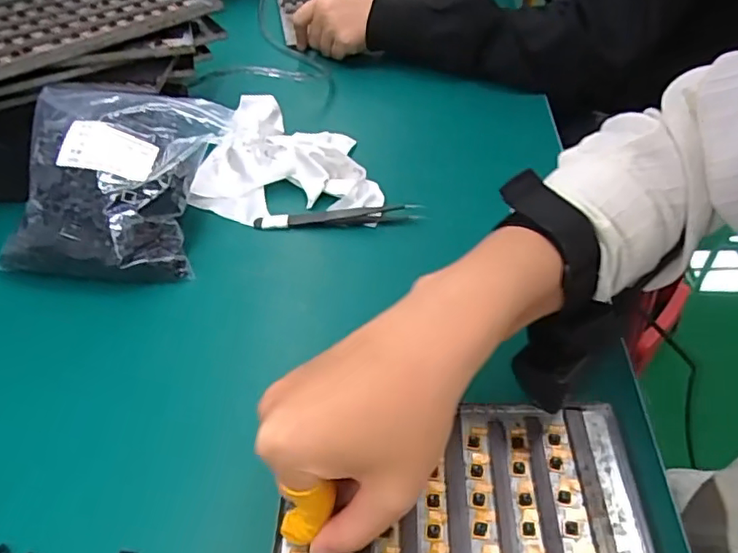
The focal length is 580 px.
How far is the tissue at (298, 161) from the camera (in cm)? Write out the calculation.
Edge pixels: (187, 197), (384, 197)
Actual span parallel to the image plane ≈ 17.1 cm
Apparent span = 384 - 187 = 197 px
Depth = focal length · actual span / apparent span = 580 · 17.1 / 197 = 50.3 cm
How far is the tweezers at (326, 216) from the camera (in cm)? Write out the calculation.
Edge pixels: (253, 223), (418, 213)
Actual span parallel to the image plane ≈ 12.8 cm
Apparent span = √((418 - 253)² + (223 - 213)²) = 165 px
Depth = focal length · actual span / apparent span = 580 · 12.8 / 165 = 45.0 cm
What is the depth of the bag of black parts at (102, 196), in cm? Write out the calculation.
Edge pixels: (141, 93), (97, 280)
Actual span parallel to the image plane ≈ 14.3 cm
Apparent span = √((141 - 97)² + (280 - 93)²) = 192 px
Depth = focal length · actual span / apparent span = 580 · 14.3 / 192 = 43.2 cm
